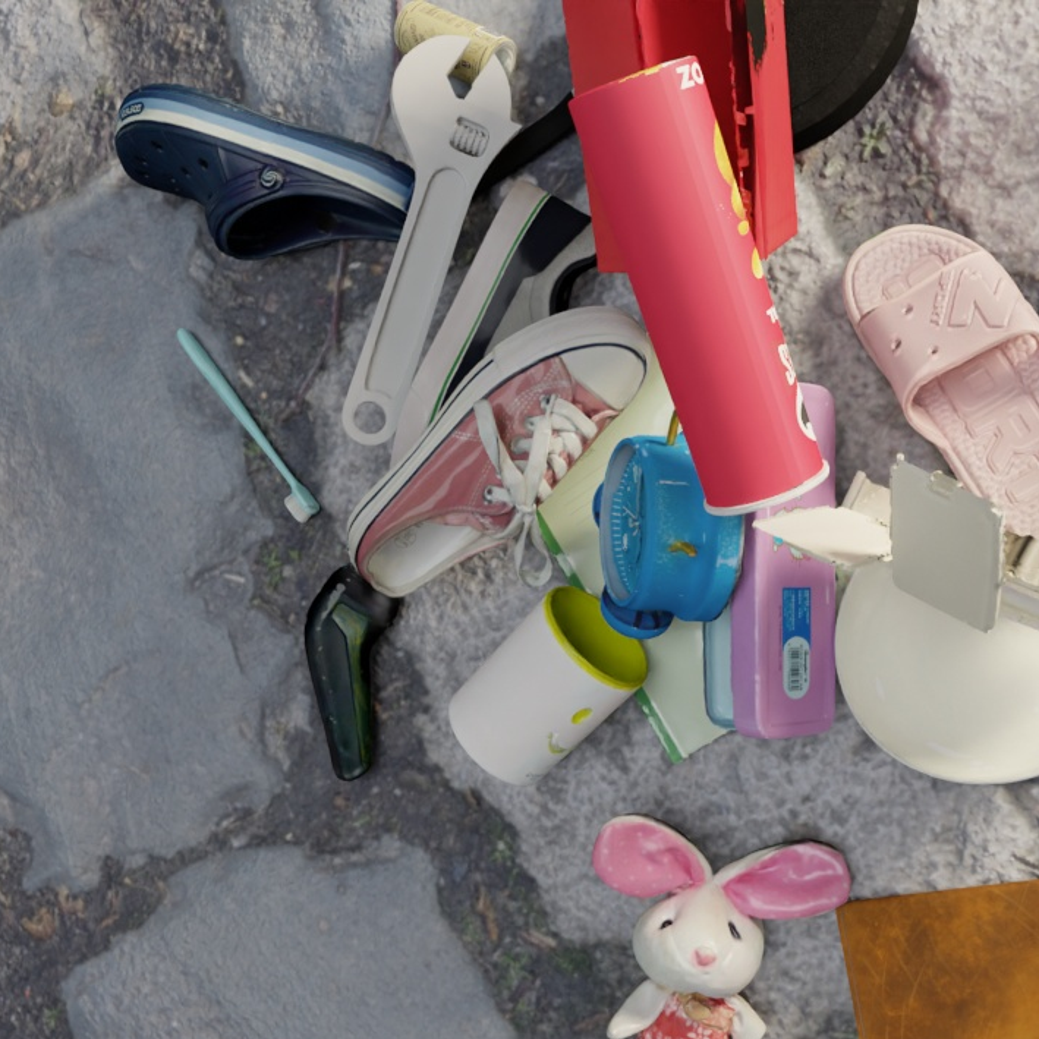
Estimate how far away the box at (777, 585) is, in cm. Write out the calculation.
Opposite edges: (801, 384), (799, 735)
Physical size across the line of sight ~ 21.4 cm
Size in the image = sqrt((801 - 799)**2 + (735 - 384)**2) = 351 px
Focal length ~ 1340 px
Distance from the camera = focal length * physical size / size in the image = 1340 * 21.4 / 351 = 81.7 cm
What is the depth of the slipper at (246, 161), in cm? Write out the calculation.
Opposite edges: (114, 140), (401, 235)
Physical size across the line of sight ~ 20.9 cm
Size in the image = sqrt((401 - 114)**2 + (235 - 140)**2) = 302 px
Distance from the camera = focal length * physical size / size in the image = 1340 * 20.9 / 302 = 92.7 cm
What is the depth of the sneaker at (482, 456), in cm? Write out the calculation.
Opposite edges: (622, 312), (384, 595)
Physical size across the line of sight ~ 23.1 cm
Size in the image = sqrt((622 - 384)**2 + (595 - 312)**2) = 370 px
Distance from the camera = focal length * physical size / size in the image = 1340 * 23.1 / 370 = 83.7 cm
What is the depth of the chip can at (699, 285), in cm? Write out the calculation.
Opposite edges: (624, 78), (771, 507)
Physical size across the line of sight ~ 23.3 cm
Size in the image = sqrt((771 - 624)**2 + (507 - 78)**2) = 453 px
Distance from the camera = focal length * physical size / size in the image = 1340 * 23.3 / 453 = 68.9 cm
